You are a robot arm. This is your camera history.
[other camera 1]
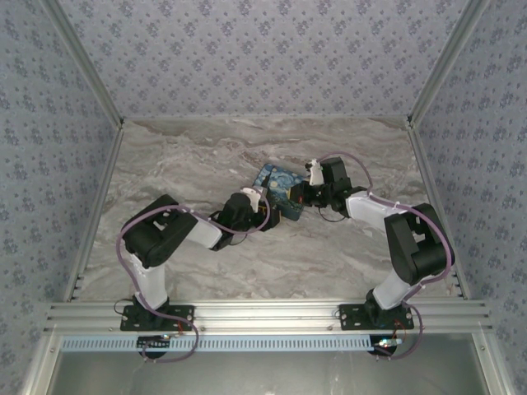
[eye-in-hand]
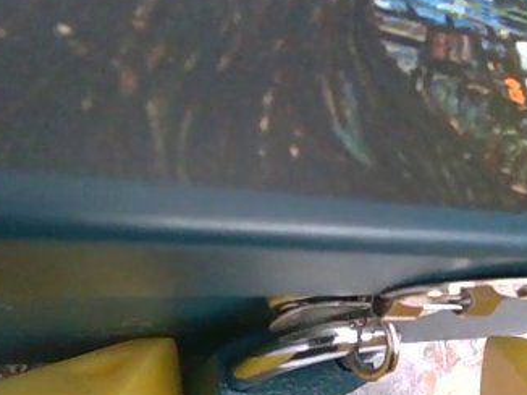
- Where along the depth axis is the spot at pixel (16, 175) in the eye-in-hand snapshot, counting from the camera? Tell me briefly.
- 4.3 cm.
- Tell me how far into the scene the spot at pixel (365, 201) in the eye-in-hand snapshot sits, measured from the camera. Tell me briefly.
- Close to 5.3 cm.
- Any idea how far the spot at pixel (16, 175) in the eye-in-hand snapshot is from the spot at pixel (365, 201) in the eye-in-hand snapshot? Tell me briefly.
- It's about 2.7 cm.
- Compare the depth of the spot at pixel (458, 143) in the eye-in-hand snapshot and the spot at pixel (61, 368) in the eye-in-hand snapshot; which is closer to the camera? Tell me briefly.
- Pretty sure it's the spot at pixel (458, 143) in the eye-in-hand snapshot.
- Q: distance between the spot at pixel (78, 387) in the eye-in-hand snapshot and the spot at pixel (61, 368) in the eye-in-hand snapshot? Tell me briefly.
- Looks like 0.6 cm.
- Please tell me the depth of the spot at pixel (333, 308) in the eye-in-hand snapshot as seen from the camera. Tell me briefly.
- Somewhere near 8.0 cm.
